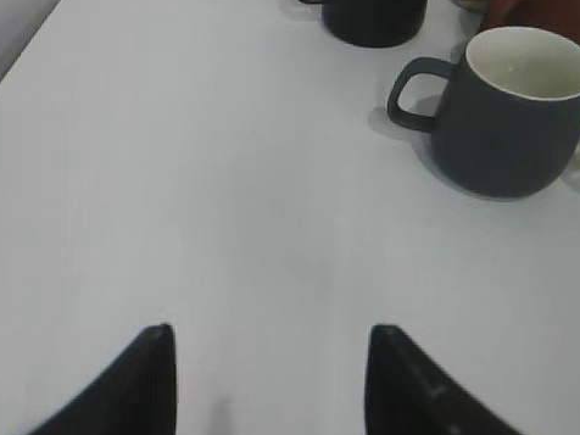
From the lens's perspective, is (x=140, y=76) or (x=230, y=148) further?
(x=140, y=76)

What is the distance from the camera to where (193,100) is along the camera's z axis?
45.8cm

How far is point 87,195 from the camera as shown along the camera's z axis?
1.263 feet

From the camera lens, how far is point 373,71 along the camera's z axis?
1.627 feet

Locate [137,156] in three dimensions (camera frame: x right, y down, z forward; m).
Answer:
(-0.107, -0.042, 0.412)

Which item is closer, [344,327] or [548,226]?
[344,327]

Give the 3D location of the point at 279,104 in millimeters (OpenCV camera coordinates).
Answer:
(-8, -87, 460)

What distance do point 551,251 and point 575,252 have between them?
0.049 ft

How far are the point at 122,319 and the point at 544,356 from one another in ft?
0.741

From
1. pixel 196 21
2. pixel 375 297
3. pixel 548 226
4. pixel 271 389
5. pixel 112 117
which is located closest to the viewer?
pixel 271 389

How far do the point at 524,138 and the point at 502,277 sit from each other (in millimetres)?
83

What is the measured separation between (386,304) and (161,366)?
254 mm

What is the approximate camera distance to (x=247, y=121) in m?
0.445

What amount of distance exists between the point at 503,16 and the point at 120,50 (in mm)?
304

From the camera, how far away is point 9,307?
12.83 inches

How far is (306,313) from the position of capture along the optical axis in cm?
33.6

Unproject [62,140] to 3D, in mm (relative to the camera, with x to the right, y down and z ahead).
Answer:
(-162, -55, 419)

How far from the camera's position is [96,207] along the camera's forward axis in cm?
37.8

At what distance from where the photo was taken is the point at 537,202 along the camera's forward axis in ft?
1.330

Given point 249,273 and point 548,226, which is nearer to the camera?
point 249,273

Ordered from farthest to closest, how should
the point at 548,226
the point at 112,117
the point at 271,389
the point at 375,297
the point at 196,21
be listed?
the point at 196,21
the point at 112,117
the point at 548,226
the point at 375,297
the point at 271,389

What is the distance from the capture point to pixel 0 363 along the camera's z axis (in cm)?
30.4

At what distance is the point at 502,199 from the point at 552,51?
99 mm
